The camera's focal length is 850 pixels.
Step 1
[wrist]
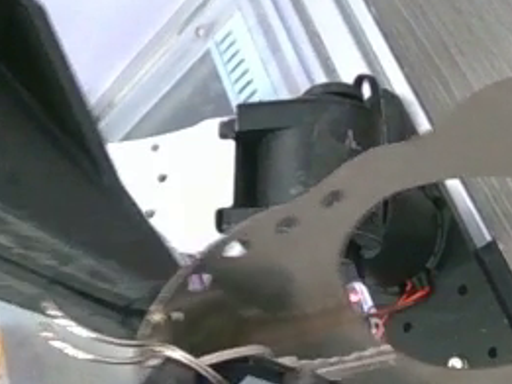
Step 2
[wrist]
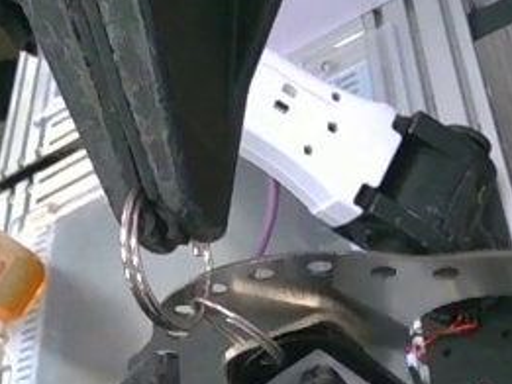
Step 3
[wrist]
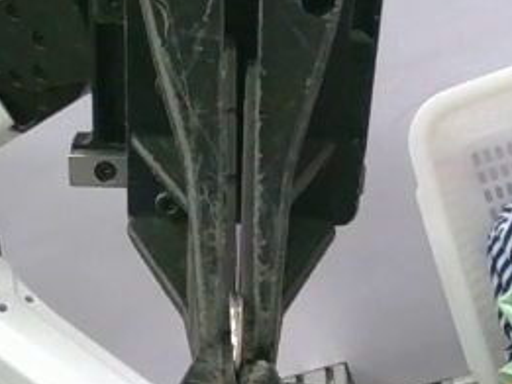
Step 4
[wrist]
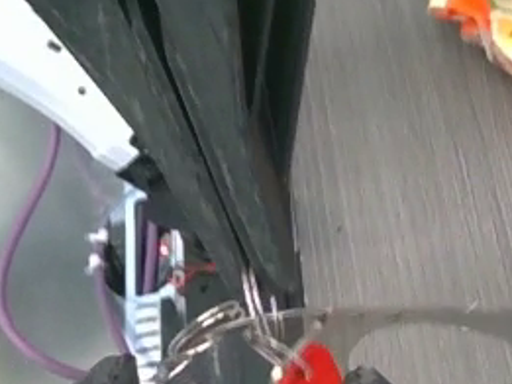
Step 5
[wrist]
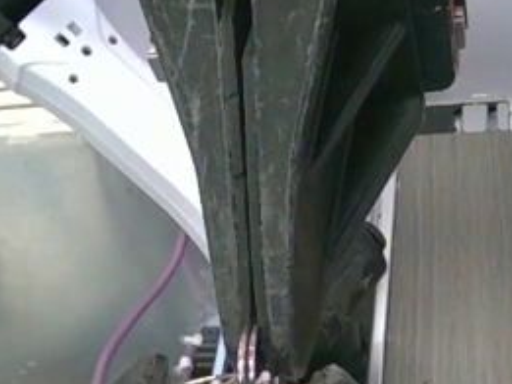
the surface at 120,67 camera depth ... 49.5 cm.
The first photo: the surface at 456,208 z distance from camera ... 49.5 cm.
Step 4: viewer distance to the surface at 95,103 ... 46.1 cm.
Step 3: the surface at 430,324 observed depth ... 76.7 cm.
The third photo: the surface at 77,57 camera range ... 31.0 cm.
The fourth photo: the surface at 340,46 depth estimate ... 66.0 cm.
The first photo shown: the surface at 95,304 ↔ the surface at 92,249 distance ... 1.0 cm.
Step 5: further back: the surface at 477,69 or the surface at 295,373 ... The surface at 477,69.
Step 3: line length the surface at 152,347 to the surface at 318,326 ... 15.8 cm.
